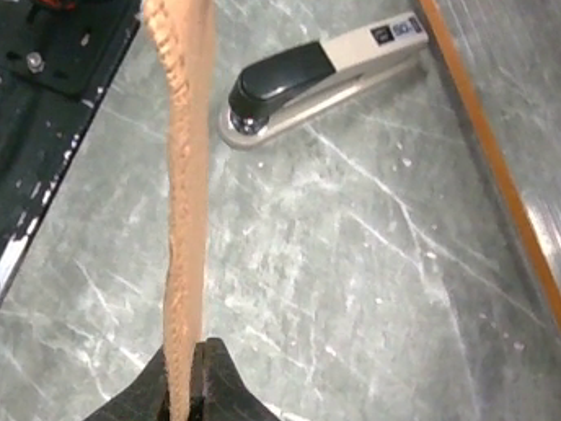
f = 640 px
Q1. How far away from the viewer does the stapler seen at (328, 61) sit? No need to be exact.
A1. Depth: 16 inches.

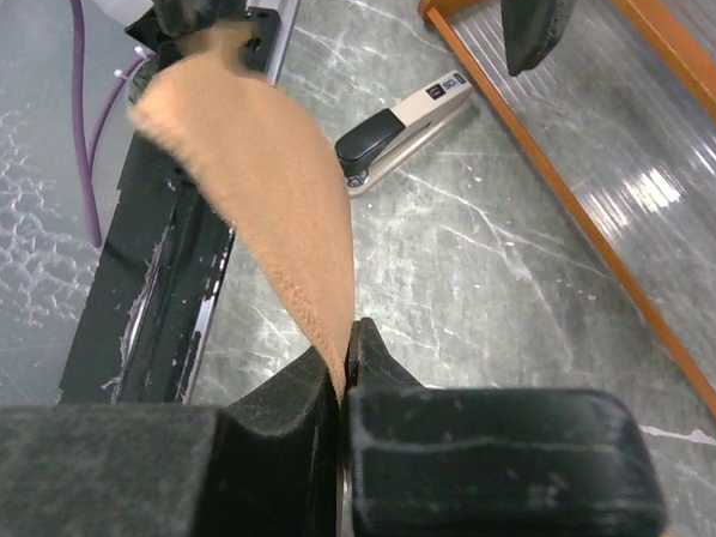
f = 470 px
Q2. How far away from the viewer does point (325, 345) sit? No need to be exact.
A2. Depth: 4 inches.

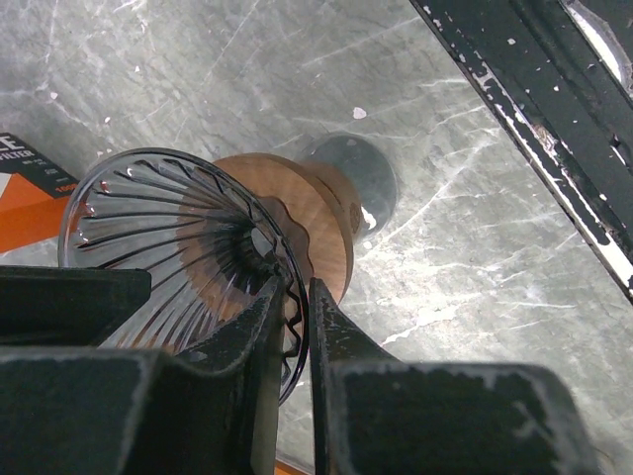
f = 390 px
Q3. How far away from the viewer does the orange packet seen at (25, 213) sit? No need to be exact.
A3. Depth: 15 inches.

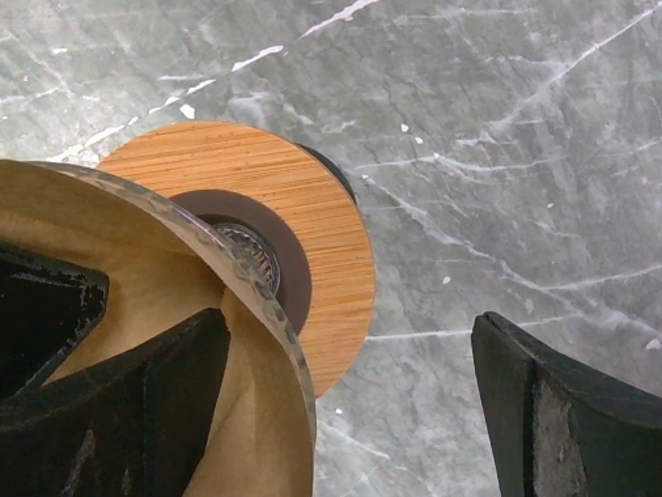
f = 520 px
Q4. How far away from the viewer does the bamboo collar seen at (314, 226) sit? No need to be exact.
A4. Depth: 6 inches.

